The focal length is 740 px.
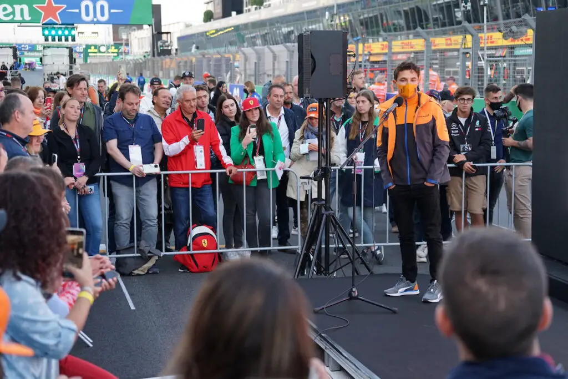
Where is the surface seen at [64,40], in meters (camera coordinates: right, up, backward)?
(-8.93, 6.07, -29.94)

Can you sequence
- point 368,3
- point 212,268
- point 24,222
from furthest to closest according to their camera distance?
point 368,3 → point 212,268 → point 24,222

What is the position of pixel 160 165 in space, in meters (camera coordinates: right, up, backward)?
(-1.33, 0.26, -7.92)

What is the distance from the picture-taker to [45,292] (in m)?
2.66

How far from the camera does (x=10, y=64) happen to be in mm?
27516

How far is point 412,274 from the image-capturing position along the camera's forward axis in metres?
6.02

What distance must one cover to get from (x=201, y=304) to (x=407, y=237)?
449 centimetres

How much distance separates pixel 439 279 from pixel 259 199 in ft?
19.9

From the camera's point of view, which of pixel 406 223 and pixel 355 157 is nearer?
pixel 406 223

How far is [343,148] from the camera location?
797 cm

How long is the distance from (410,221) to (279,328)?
14.7 feet

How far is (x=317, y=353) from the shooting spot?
520cm

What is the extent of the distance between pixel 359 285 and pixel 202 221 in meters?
2.27

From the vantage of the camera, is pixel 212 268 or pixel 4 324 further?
pixel 212 268

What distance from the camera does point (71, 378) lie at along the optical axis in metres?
2.80

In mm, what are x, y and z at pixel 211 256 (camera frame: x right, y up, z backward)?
(-758, -692, -7645)

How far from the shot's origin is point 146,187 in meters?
7.55

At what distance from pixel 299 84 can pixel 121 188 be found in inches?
88.1

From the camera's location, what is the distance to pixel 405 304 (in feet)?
19.0

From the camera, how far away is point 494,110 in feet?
26.6

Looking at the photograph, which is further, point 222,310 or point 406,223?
point 406,223

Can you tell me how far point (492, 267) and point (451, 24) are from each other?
95.4 ft

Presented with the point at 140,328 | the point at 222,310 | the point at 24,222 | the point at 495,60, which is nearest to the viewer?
the point at 222,310
